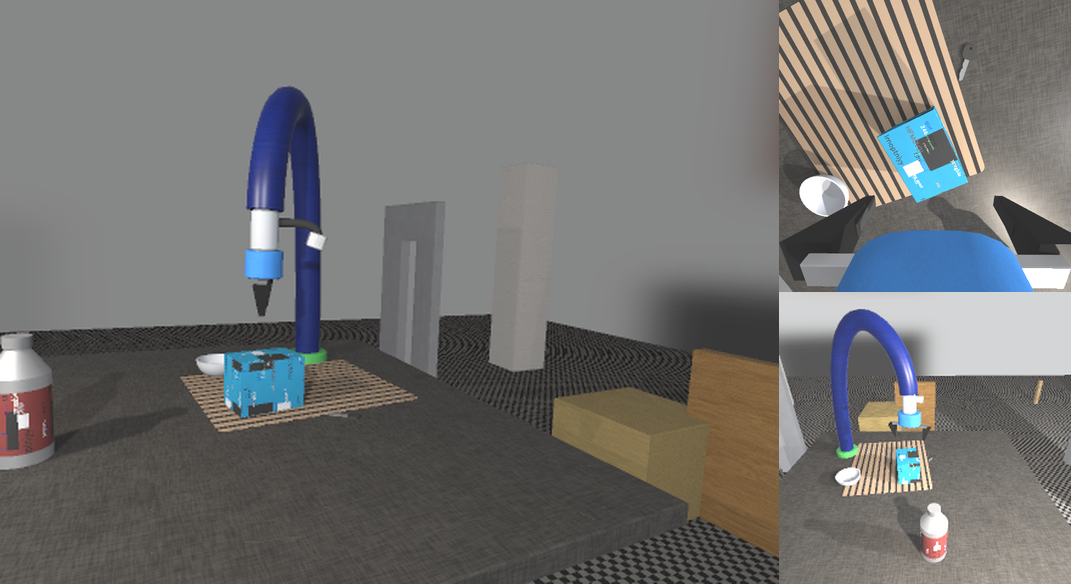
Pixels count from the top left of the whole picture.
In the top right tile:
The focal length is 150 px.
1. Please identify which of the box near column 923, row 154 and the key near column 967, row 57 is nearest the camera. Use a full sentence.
Of the box near column 923, row 154 and the key near column 967, row 57, the shallower in depth is the box.
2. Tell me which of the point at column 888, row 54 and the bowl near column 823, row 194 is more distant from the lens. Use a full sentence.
From the camera's viewpoint, the farther of the point at column 888, row 54 and the bowl near column 823, row 194 is the bowl near column 823, row 194.
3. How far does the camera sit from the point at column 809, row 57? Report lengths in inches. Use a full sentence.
The distance from the camera to the point at column 809, row 57 is 9.6 inches.
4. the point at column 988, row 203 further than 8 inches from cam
Yes.
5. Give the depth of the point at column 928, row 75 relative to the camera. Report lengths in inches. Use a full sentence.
Looking through the camera, the point at column 928, row 75 is about 9.3 inches away.
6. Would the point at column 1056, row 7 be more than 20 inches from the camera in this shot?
No.
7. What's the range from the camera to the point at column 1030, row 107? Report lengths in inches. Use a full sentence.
Looking through the camera, the point at column 1030, row 107 is about 9.4 inches away.
